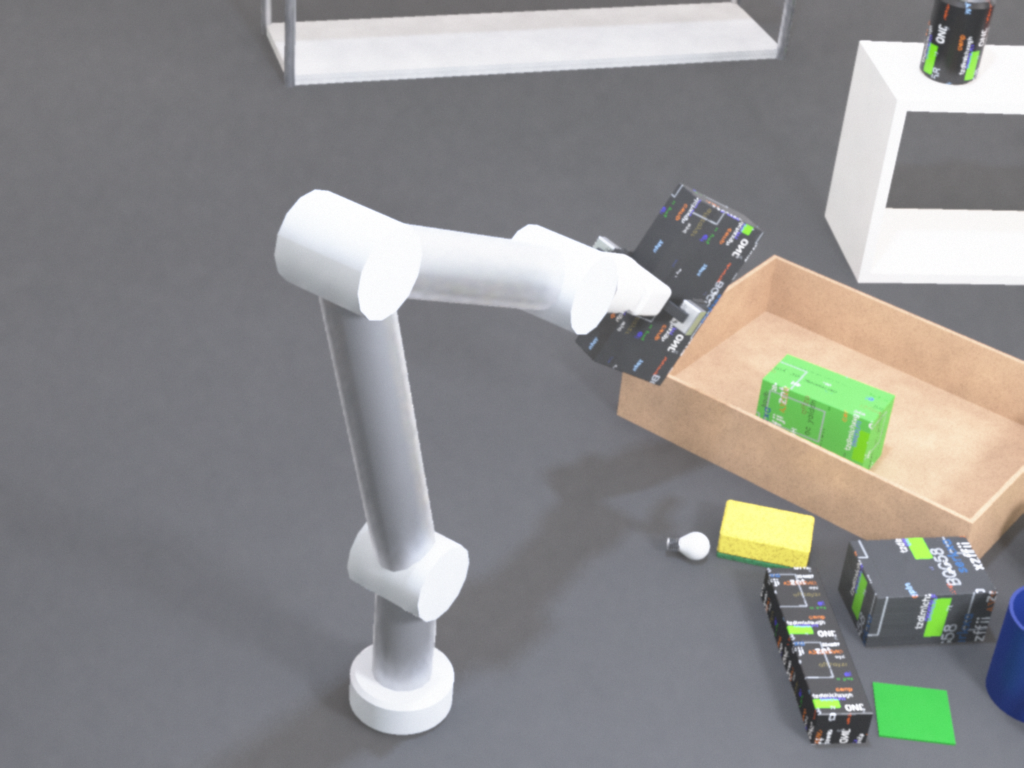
> Estimate how far from the lens the spot at pixel 39,37 is.
around 2.56m
> Which of these is closer to the viewer: the spot at pixel 732,357 or the bulb located at 690,545?
the bulb located at 690,545
> the spot at pixel 722,448 vs the spot at pixel 381,707, which is further away
the spot at pixel 722,448
> Looking at this photo, what's the depth of the box located at 916,591?
around 1.58m
> For the log: distance between the box located at 916,591 and the bulb located at 690,545?
around 0.22m
> What depth does the camera see the tile located at 913,713 at?
around 1.54m
> How far would I have to move to get from the spot at pixel 381,707 to the tile located at 913,713 in a straight line?
around 0.46m
> Tell me how far it is between the spot at pixel 472,229 and the spot at pixel 956,253.
around 0.61m
